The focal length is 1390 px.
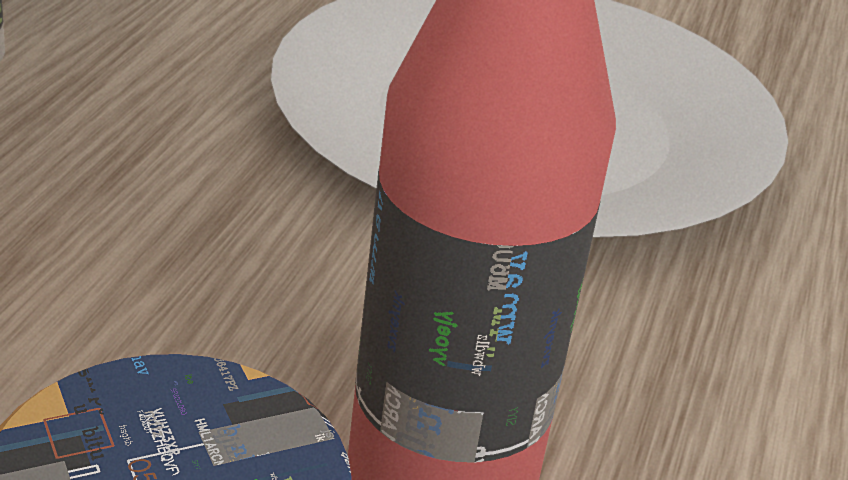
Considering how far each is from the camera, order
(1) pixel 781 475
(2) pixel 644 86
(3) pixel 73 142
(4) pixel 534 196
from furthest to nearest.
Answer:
(2) pixel 644 86
(3) pixel 73 142
(1) pixel 781 475
(4) pixel 534 196

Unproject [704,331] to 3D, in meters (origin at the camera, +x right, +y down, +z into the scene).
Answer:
(0.105, 0.034, 0.521)

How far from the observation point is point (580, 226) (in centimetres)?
35.8

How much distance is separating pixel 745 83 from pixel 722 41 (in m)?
0.08

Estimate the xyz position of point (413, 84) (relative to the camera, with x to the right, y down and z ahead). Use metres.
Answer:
(-0.003, -0.039, 0.344)

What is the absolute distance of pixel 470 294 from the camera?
1.173 feet

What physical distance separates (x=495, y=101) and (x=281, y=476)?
109 mm

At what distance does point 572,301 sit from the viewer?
37.7cm

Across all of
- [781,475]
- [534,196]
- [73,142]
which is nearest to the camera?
[534,196]

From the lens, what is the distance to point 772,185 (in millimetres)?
615

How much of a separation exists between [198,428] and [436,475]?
12.7 cm

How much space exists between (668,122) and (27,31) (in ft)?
1.00

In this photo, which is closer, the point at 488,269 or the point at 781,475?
the point at 488,269

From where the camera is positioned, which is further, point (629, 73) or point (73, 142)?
point (629, 73)

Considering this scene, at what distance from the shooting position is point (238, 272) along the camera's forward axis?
0.52m

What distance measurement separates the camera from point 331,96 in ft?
2.01

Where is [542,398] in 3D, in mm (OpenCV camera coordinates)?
(33, 45, 390)

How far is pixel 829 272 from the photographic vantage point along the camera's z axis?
1.848 ft

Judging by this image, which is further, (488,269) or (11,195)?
(11,195)

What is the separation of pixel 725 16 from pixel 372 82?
9.00 inches

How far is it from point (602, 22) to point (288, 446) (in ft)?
1.52

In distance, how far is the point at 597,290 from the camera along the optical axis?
53.5 cm

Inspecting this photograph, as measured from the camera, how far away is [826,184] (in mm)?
621
